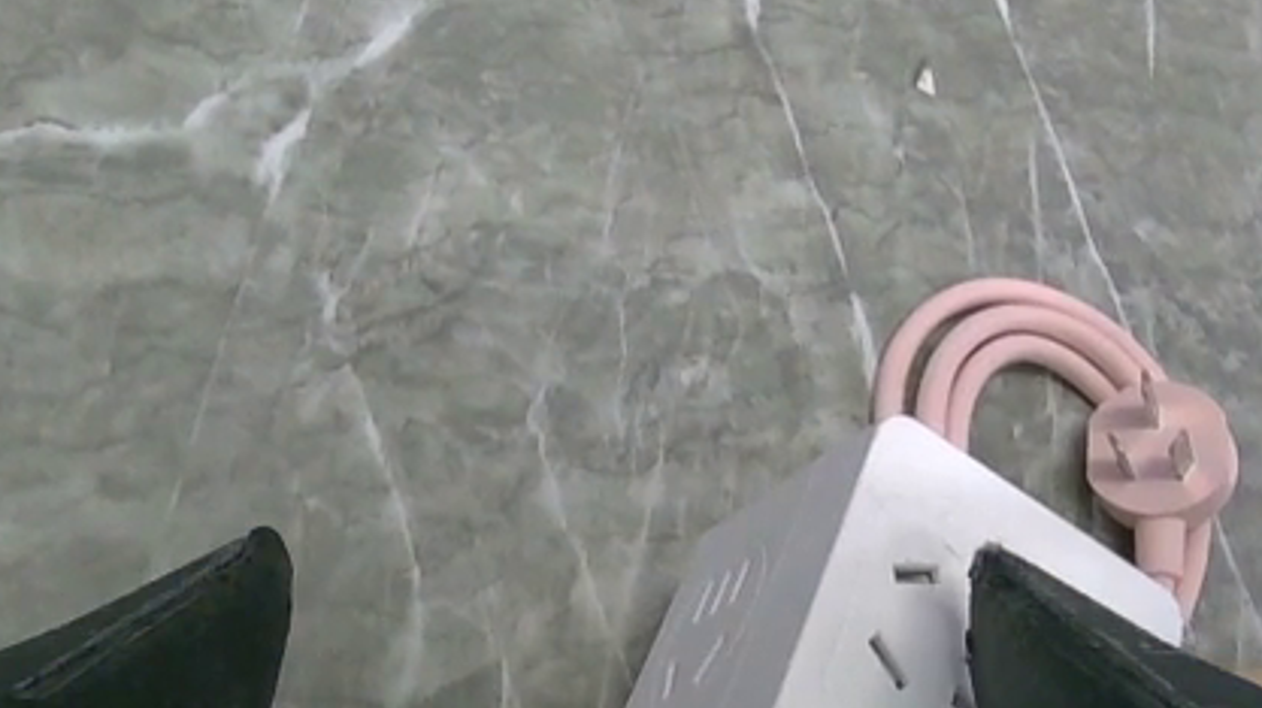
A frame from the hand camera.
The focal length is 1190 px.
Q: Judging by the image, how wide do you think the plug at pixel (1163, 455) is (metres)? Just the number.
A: 0.037
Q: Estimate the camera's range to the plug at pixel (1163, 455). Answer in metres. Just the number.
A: 0.293
